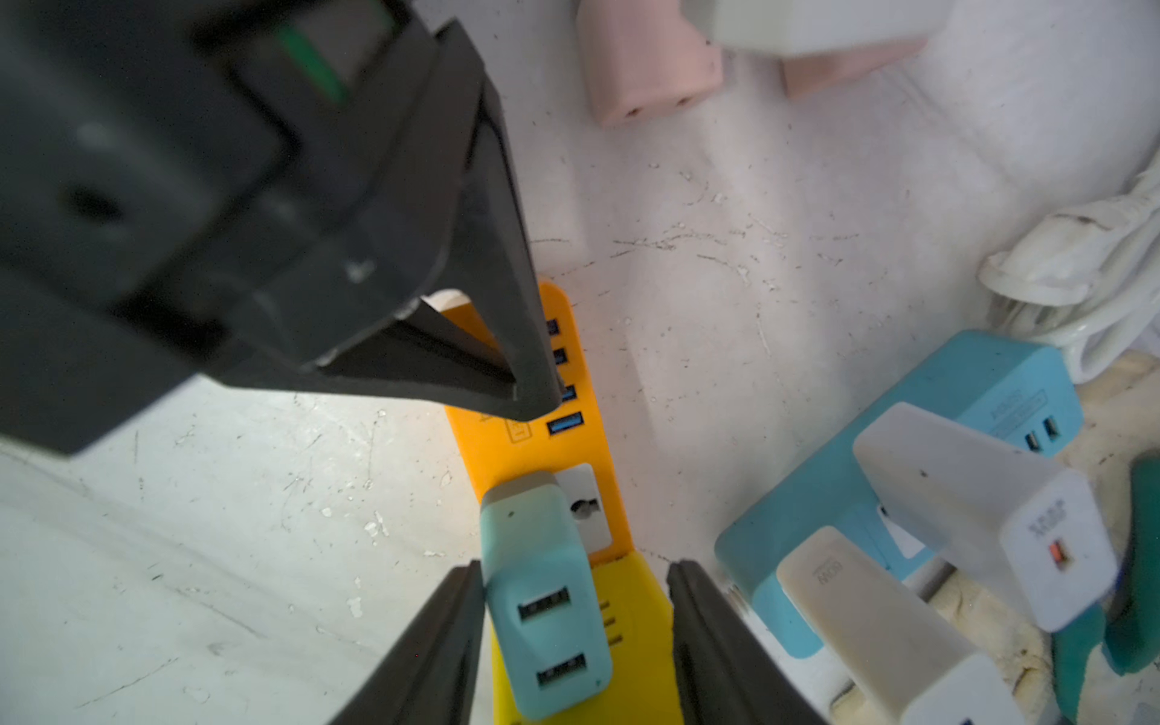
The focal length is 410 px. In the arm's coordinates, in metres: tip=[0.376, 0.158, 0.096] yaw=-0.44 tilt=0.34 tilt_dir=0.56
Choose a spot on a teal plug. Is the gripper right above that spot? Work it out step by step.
Teal plug: pixel (541, 597)
Spot straight below the gripper: (572, 573)
Offset right in the image ≈ -0.008 m
Offset up in the image ≈ -0.005 m
Image right, in the arm's axes = (cos(yaw), sin(yaw)) = (cos(-0.44), sin(-0.44)) = (0.905, -0.426)
Image up, in the arm's axes = (-sin(yaw), cos(yaw)) = (0.426, 0.905)
Move = offset right × image right + offset up × image up = -0.008 × (0.905, -0.426) + (-0.005) × (0.426, 0.905) = (-0.009, -0.001) m
Target = tip + move = (0.376, 0.158) + (-0.009, -0.001) = (0.367, 0.157) m
Distance to move = √((-0.009)² + (-0.001)²) = 0.009 m
Lined up (within 0.02 m)? 0.009 < 0.02, so yes
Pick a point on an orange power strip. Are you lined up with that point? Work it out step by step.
Orange power strip: pixel (482, 451)
Spot straight below the gripper: (572, 573)
Offset right in the image ≈ -0.023 m
Offset up in the image ≈ 0.013 m
Image right, in the arm's axes = (cos(yaw), sin(yaw)) = (cos(-0.44), sin(-0.44)) = (0.905, -0.426)
Image up, in the arm's axes = (-sin(yaw), cos(yaw)) = (0.426, 0.905)
Move = offset right × image right + offset up × image up = -0.023 × (0.905, -0.426) + 0.013 × (0.426, 0.905) = (-0.015, 0.022) m
Target = tip + move = (0.376, 0.158) + (-0.015, 0.022) = (0.361, 0.180) m
Distance to move = √((-0.015)² + 0.022²) = 0.027 m
Lined up (within 0.02 m)? 0.027 ≥ 0.02, so no
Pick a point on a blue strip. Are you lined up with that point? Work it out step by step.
Blue strip: pixel (974, 402)
Spot straight below the gripper: (572, 573)
Offset right in the image ≈ 0.173 m
Offset up in the image ≈ 0.020 m
Image right, in the arm's axes = (cos(yaw), sin(yaw)) = (cos(-0.44), sin(-0.44)) = (0.905, -0.426)
Image up, in the arm's axes = (-sin(yaw), cos(yaw)) = (0.426, 0.905)
Move = offset right × image right + offset up × image up = 0.173 × (0.905, -0.426) + 0.020 × (0.426, 0.905) = (0.165, -0.056) m
Target = tip + move = (0.376, 0.158) + (0.165, -0.056) = (0.541, 0.102) m
Distance to move = √(0.165² + (-0.056)²) = 0.174 m
Lined up (within 0.02 m)? 0.174 ≥ 0.02, so no
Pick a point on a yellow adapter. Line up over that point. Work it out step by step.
Yellow adapter: pixel (633, 602)
Spot straight below the gripper: (572, 573)
Offset right in the image ≈ 0.024 m
Offset up in the image ≈ -0.030 m
Image right, in the arm's axes = (cos(yaw), sin(yaw)) = (cos(-0.44), sin(-0.44)) = (0.905, -0.426)
Image up, in the arm's axes = (-sin(yaw), cos(yaw)) = (0.426, 0.905)
Move = offset right × image right + offset up × image up = 0.024 × (0.905, -0.426) + (-0.030) × (0.426, 0.905) = (0.009, -0.037) m
Target = tip + move = (0.376, 0.158) + (0.009, -0.037) = (0.385, 0.121) m
Distance to move = √(0.009² + (-0.037)²) = 0.038 m
Lined up before the move (within 0.02 m)? 0.038 ≥ 0.02, so no
